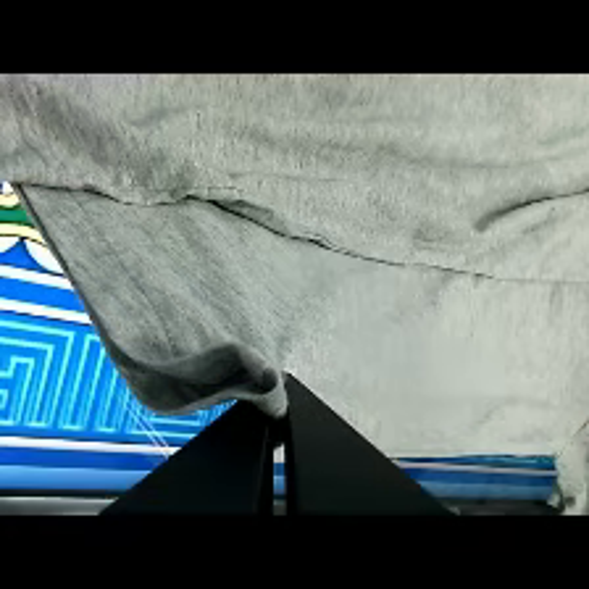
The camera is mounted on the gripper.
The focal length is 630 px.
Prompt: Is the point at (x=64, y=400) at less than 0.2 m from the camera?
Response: No.

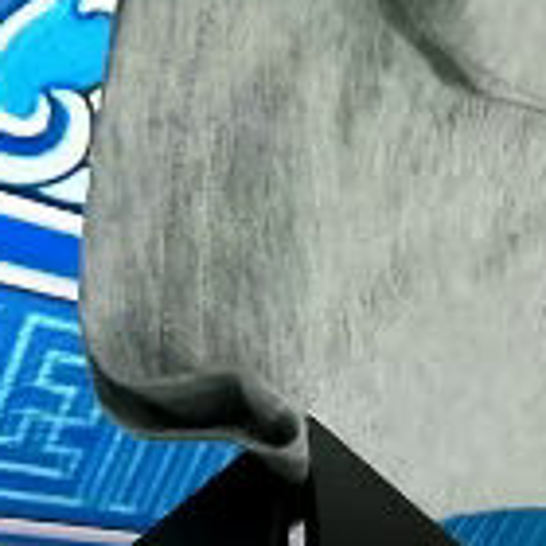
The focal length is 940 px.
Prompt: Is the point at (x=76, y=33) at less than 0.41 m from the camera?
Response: Yes.

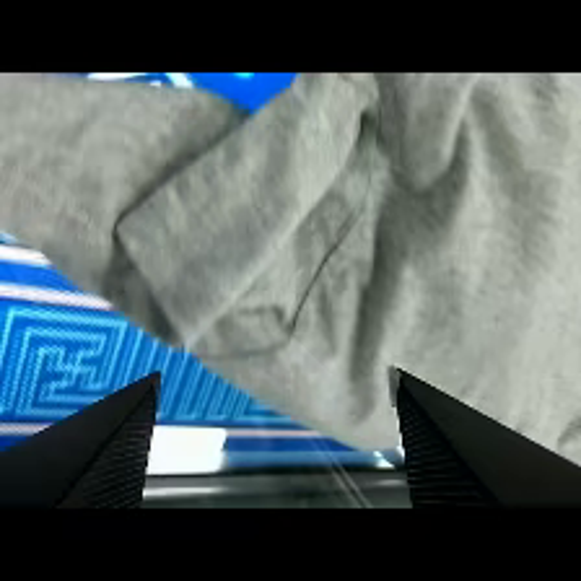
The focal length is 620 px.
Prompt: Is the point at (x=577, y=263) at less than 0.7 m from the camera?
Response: Yes.

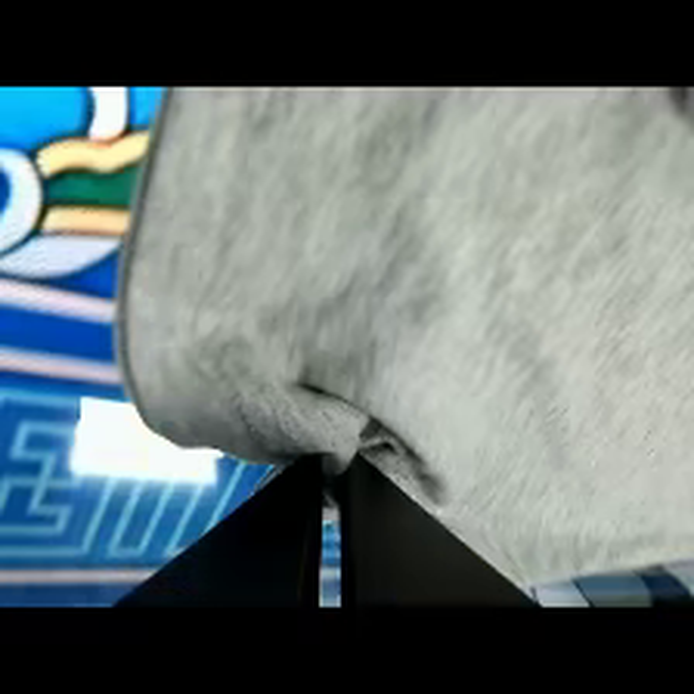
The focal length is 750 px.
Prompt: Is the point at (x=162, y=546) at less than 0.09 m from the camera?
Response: No.

